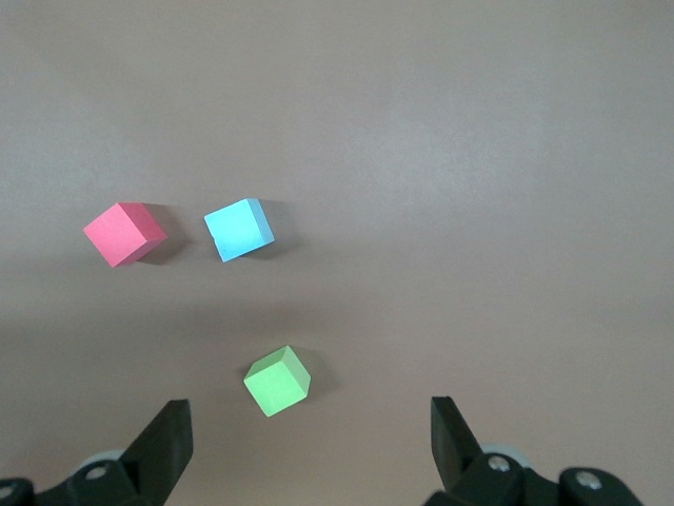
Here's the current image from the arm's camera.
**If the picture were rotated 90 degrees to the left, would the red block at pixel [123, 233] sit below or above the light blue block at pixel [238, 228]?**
below

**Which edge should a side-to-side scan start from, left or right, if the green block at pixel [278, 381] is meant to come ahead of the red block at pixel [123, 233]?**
right

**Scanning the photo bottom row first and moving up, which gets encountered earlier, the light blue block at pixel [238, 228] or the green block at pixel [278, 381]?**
the green block

